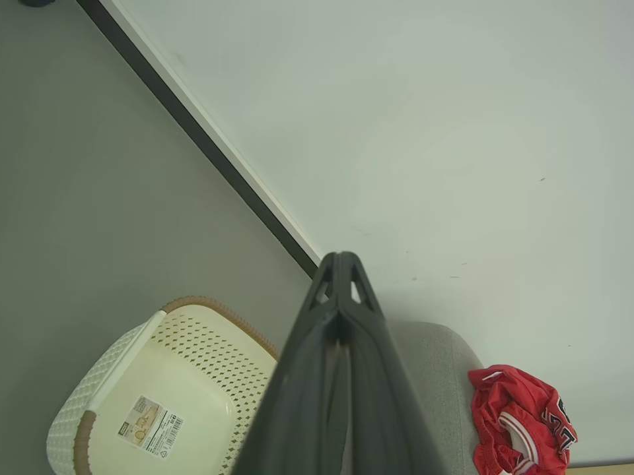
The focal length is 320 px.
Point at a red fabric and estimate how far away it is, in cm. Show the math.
Pixel: (512, 393)
Endpoints: (474, 423), (567, 417)
Span in the image = √((567 - 474)² + (423 - 417)²) = 93 px
Physical span ≈ 15.4 cm
Depth = focal length · physical span / span in the image = 320 · 15.4 / 93 = 53.0 cm
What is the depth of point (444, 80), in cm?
52.5
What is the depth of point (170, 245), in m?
0.548
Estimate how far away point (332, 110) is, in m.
0.579
